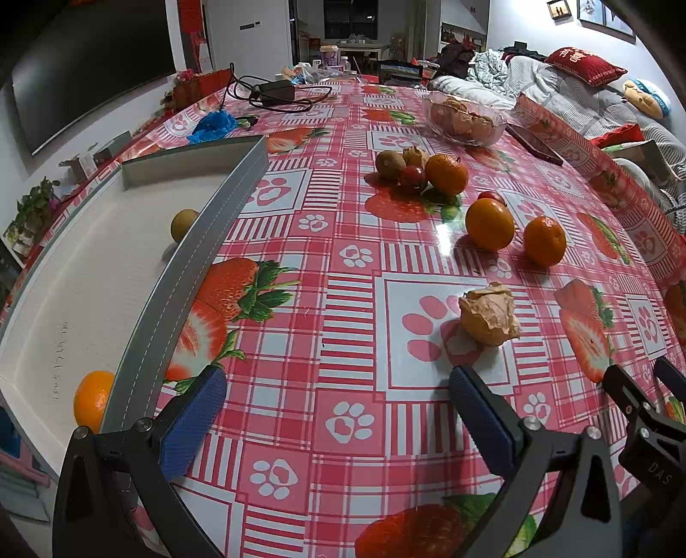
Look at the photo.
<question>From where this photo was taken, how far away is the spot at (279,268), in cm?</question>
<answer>The camera is 15.1 centimeters from the spot at (279,268).</answer>
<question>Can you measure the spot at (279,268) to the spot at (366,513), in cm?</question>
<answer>It comes to 13.3 centimeters.</answer>
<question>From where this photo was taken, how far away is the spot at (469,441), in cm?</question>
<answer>9.1 centimeters, roughly.</answer>
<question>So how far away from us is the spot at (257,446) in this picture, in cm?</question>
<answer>I'd say 9.4 centimeters.</answer>
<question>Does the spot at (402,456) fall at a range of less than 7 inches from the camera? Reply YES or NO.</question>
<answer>YES</answer>
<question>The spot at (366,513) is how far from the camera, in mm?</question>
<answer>Depth: 76 millimeters.</answer>
